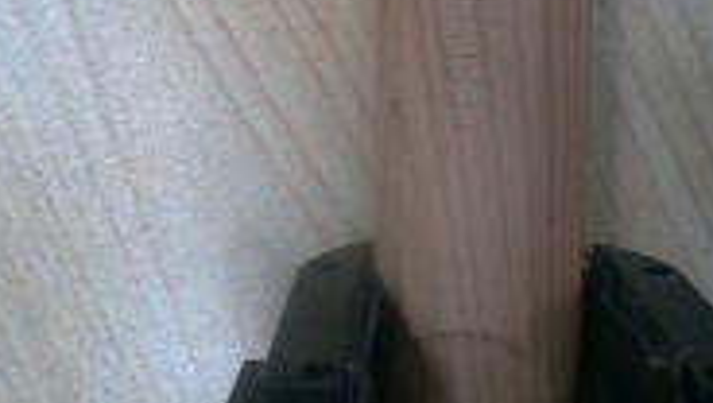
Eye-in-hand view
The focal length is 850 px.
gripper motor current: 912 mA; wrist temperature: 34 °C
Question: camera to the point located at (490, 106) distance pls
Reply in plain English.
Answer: It's about 8.1 cm away.

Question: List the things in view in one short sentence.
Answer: A reddish-brown wooden piece, two dark gripper fingers and a pale wood-grain surface are in view.

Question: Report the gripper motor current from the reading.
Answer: 912 mA

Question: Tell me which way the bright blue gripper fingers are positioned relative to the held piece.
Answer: The gripper fingers are black, not blue, and they are on the left and right sides of the piece.

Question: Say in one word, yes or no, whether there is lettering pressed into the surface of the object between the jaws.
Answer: Yes

